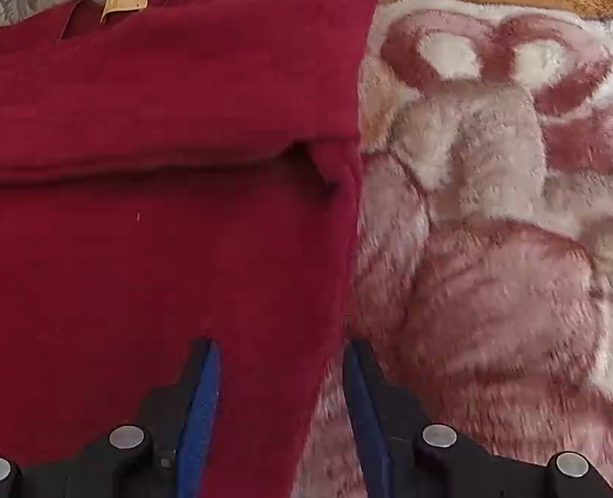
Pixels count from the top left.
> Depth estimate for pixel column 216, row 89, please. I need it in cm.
19.3 cm
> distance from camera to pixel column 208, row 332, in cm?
14.7 cm
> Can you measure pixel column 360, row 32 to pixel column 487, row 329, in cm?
14.5 cm
